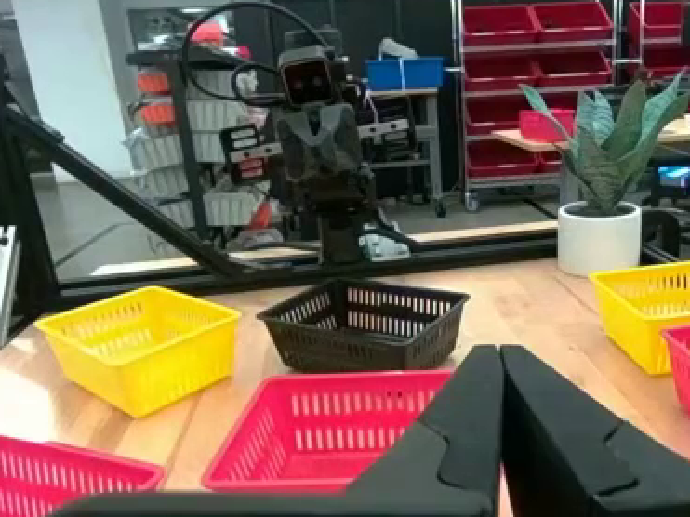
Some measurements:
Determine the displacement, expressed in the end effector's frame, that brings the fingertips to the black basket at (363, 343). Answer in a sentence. The hand-frame displacement from the fingertips to the black basket at (363, 343) is 68 mm to the left, 162 mm down and 318 mm forward.
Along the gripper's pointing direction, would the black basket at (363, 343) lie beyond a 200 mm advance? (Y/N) Y
